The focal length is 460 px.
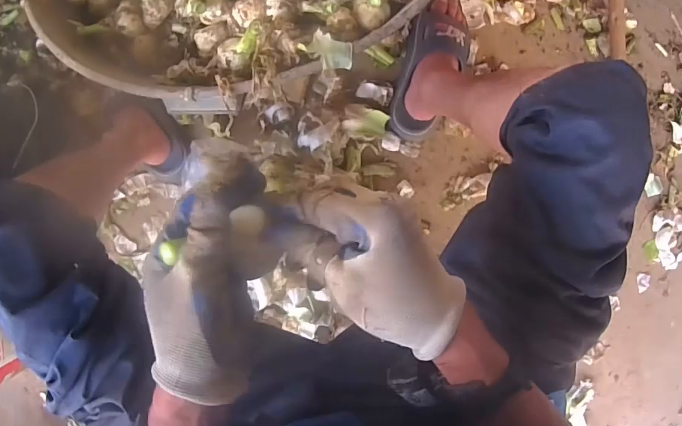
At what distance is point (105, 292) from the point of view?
0.387 meters

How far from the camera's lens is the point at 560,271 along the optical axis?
352mm

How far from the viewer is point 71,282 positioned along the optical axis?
1.206 ft

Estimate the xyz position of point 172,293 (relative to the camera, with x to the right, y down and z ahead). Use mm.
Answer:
(-104, 50, 270)

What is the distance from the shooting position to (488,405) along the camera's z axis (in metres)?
0.296

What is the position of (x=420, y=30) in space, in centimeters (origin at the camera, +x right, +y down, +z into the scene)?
(14.2, -32.2, 76.4)

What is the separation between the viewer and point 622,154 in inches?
13.31

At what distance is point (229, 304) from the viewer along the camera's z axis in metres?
0.286

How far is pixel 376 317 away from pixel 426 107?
0.525m

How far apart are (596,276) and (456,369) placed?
6.26 inches

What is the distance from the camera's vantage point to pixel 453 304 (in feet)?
0.935

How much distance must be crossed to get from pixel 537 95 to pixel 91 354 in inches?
18.97

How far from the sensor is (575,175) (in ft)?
1.146

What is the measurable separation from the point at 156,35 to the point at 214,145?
0.242 meters

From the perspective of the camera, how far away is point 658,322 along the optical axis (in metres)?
0.841

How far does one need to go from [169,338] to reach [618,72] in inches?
16.54

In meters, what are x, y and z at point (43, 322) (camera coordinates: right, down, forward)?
(-0.268, 0.099, 0.345)
